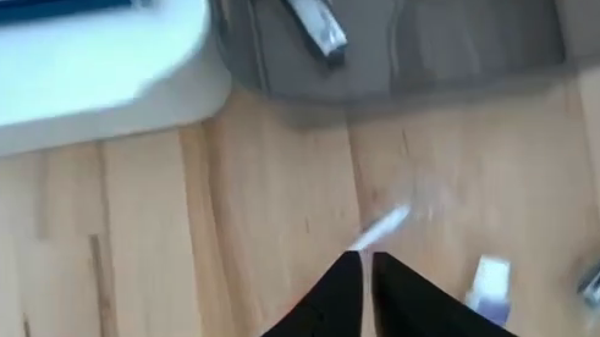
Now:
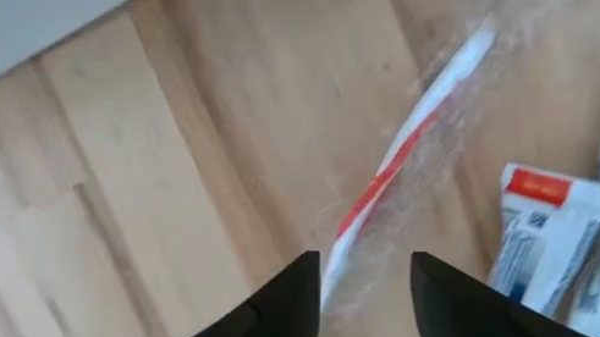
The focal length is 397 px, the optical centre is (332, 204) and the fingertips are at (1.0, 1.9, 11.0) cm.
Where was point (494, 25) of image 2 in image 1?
[411, 204]
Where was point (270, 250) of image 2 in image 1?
[228, 318]
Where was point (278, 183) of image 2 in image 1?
[249, 270]
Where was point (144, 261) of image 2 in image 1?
[123, 305]
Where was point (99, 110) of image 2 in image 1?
[134, 183]
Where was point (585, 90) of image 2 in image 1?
[459, 256]
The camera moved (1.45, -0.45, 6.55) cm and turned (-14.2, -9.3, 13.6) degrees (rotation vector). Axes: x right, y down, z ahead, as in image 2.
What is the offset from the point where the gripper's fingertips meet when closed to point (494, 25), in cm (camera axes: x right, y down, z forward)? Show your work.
Match in image 1: (411, 204)
Lens distortion: small
With the camera's turn undone = (411, 204) rotated by (14.2, 9.3, -13.6) degrees = (470, 73)
Shift in y = 73 - 25 = 48 px
Pixels from centre = 73 - 204 = -131 px
Depth = (focal length × move down - pixels from centre × move ahead) / shift = (397 × (-0.45) - (-131) × 6.55) / 48 = (-178.65 - (-858.05)) / 48 = 679.4 / 48 = 14.2 cm
Right of the camera ≈ 5.8 cm
Down from the camera ≈ -6.5 cm
Offset = (right, down, depth) - fingertips = (5.8, -6.5, 14.2) - (1.0, 1.9, 11.0) = (4.8, -8.4, 3.2) cm
Between the fingers? no
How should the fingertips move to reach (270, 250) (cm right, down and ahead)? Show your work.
Match in image 1: (228, 318)
Lens distortion: small
With the camera's turn undone = (228, 318) rotated by (14.2, 9.3, -13.6) degrees = (314, 228)
Shift in x = 314 - 270 = 44 px
Pixels from centre = 314 - 332 = -18 px
Depth = (focal length × move right - pixels from centre × move ahead) / shift = (397 × 1.45 - (-18) × 6.55) / 44 = (575.65 - (-117.9)) / 44 = 693.55 / 44 = 15.8 cm
Right of the camera = (x - centre x) × depth / focal length = (270 - 332) × 15.8 / 397 = -2.5 cm
Down from the camera = (y - centre y) × depth / focal length = (250 - 204) × 15.8 / 397 = 1.8 cm
Offset = (right, down, depth) - fingertips = (-2.5, 1.8, 15.8) - (1.0, 1.9, 11.0) = (-3.5, -0.1, 4.8) cm
Between the fingers? no
